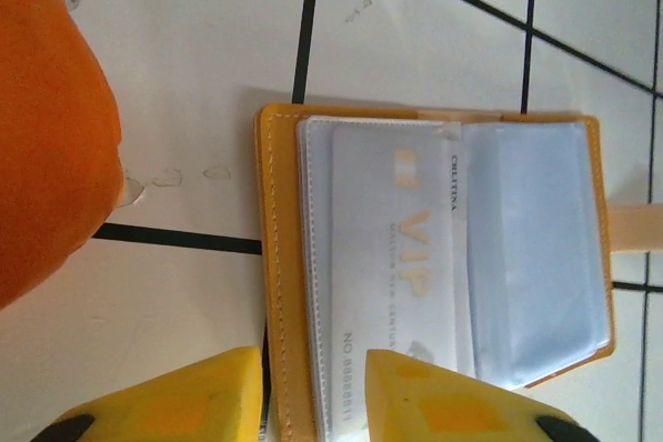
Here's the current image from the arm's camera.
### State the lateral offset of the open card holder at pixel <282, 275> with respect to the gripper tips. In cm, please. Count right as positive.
-0.8

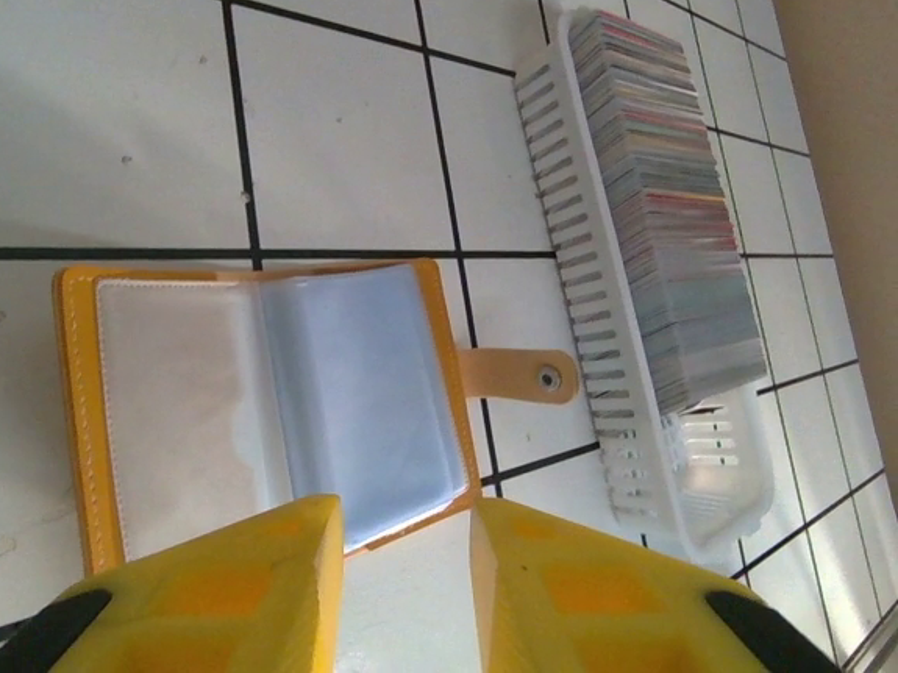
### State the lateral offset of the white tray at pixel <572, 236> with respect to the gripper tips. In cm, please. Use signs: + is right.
+8.5

